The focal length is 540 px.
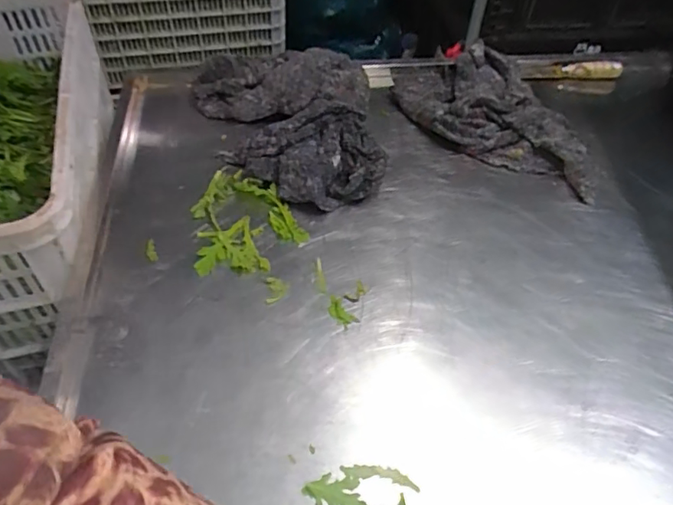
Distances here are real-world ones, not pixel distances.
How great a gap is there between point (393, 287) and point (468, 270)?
0.293 ft

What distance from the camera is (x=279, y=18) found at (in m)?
1.39

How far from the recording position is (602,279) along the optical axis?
2.014 ft

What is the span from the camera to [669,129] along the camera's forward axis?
781mm

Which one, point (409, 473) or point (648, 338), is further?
point (648, 338)

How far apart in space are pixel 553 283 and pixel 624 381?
0.12 m

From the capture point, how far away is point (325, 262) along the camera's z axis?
619 millimetres

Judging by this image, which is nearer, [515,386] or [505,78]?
[515,386]

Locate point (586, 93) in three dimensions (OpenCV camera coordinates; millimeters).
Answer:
(395, -253, 870)

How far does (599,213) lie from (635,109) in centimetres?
25.8

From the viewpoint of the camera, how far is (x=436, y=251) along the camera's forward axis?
25.24 inches

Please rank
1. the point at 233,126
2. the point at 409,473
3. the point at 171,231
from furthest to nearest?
the point at 233,126 → the point at 171,231 → the point at 409,473

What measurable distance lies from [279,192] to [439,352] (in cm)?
27.1

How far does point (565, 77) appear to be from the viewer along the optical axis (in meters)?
0.86

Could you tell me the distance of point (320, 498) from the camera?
1.498ft

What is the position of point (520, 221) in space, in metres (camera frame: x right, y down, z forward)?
(0.223, -0.037, 0.668)

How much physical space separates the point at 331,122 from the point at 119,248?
0.30m

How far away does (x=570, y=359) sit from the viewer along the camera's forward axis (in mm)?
548

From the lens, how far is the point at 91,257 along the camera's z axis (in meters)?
0.64

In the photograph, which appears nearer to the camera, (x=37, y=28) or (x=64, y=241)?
(x=64, y=241)

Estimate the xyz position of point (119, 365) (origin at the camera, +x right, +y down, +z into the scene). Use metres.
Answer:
(-0.213, 0.110, 0.527)

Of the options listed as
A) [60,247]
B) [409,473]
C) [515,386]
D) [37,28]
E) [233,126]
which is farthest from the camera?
[37,28]

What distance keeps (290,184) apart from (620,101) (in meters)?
0.55
